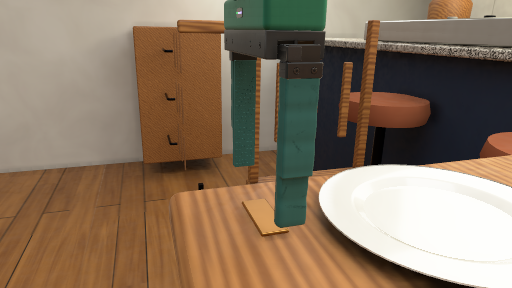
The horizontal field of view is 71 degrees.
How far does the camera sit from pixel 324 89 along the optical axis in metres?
2.269

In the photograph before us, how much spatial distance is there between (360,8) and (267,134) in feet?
4.136

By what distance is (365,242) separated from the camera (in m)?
0.320

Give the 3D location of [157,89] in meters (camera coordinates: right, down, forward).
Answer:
(-0.606, -0.335, 2.199)

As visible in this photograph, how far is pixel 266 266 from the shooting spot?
308 millimetres

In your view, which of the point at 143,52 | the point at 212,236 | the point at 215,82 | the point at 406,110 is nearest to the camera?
the point at 212,236

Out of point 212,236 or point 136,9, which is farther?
point 136,9

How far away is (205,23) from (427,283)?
34.26 inches

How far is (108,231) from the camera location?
5.776 ft

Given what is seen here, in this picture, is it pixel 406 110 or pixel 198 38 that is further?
pixel 198 38

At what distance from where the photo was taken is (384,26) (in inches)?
64.73

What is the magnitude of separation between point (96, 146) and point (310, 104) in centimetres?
260.6

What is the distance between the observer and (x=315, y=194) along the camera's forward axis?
0.446 meters

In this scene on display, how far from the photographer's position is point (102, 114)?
2522 mm

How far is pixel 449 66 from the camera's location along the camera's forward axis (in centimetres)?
134.0

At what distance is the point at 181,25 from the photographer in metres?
0.967

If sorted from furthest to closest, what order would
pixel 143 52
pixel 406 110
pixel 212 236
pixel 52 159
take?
pixel 52 159
pixel 143 52
pixel 406 110
pixel 212 236

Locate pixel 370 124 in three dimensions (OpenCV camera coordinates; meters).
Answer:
(0.433, -0.074, 1.352)

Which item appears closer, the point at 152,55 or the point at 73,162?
the point at 152,55

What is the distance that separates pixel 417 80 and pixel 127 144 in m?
2.001

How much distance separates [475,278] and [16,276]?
167.0 centimetres

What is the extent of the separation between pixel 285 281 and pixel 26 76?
2585 mm

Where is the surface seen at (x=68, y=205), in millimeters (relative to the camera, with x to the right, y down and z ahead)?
(-1055, 346, 2011)
